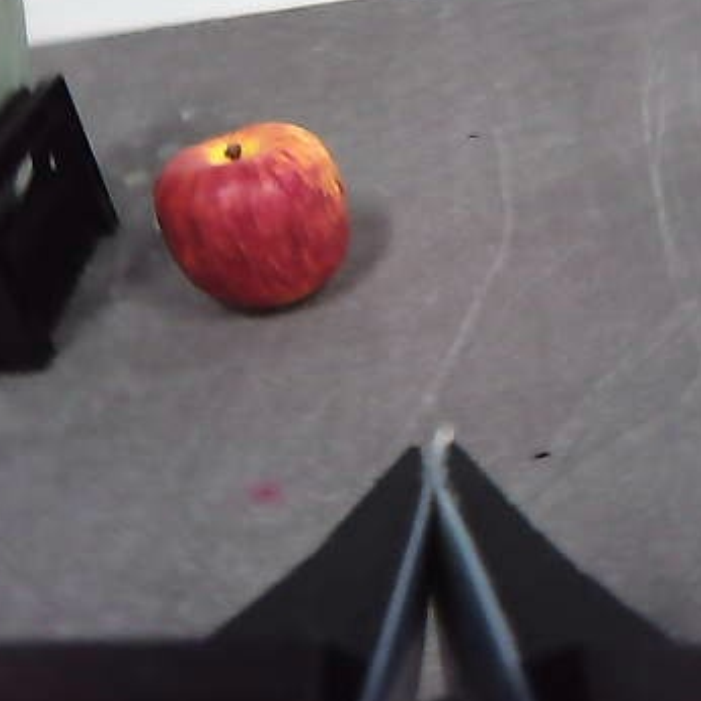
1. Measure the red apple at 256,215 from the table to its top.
around 65 millimetres
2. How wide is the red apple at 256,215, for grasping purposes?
around 71 millimetres
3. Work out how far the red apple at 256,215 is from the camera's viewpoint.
around 341 millimetres
